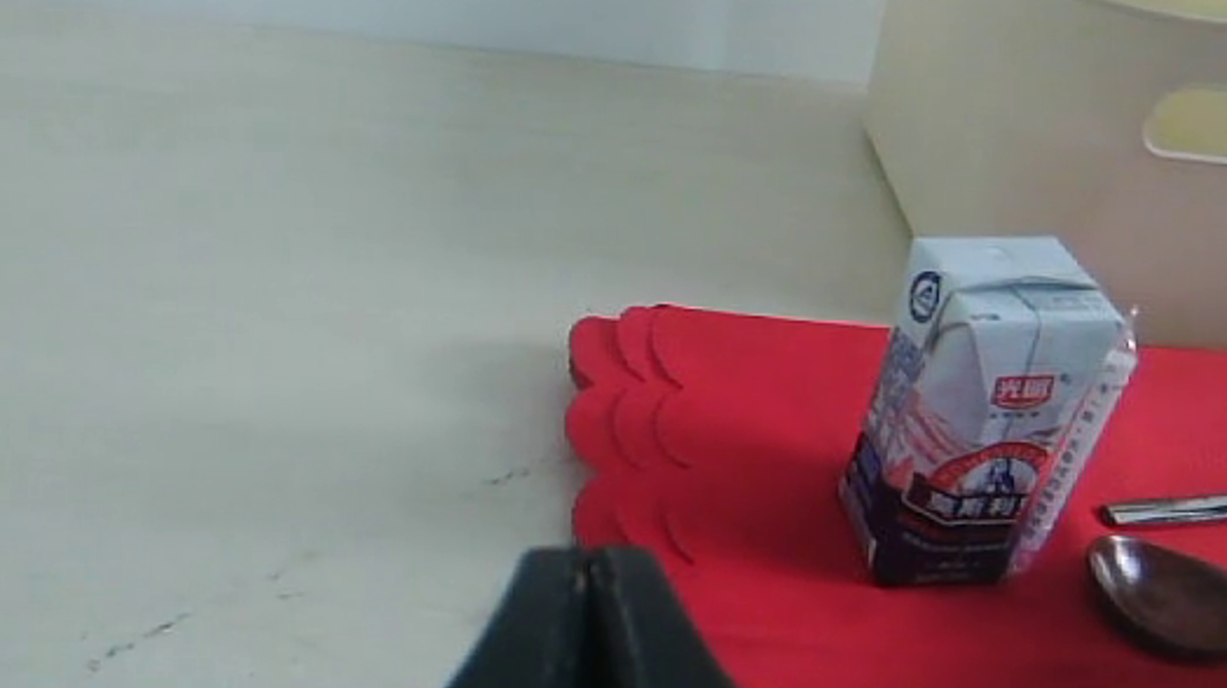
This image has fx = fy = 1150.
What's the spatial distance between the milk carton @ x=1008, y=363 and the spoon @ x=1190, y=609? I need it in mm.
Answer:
118 millimetres or so.
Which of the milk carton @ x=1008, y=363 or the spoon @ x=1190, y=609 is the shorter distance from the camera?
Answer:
It's the milk carton.
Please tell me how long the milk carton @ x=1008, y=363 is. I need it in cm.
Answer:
Best guess, 10.5 centimetres.
